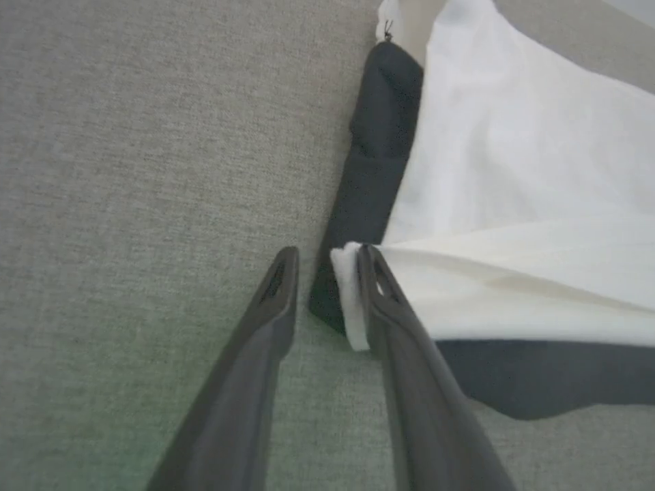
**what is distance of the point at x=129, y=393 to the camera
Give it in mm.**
Its depth is about 98 millimeters.

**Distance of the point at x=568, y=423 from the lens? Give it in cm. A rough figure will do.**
Roughly 15 centimeters from the viewpoint.

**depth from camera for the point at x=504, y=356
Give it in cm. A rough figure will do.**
The point at x=504, y=356 sits about 14 centimeters away.

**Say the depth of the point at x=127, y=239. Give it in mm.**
Roughly 108 millimeters.

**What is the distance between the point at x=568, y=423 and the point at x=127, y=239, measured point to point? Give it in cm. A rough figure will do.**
It's about 19 centimeters.

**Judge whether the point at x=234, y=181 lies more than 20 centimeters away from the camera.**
No.

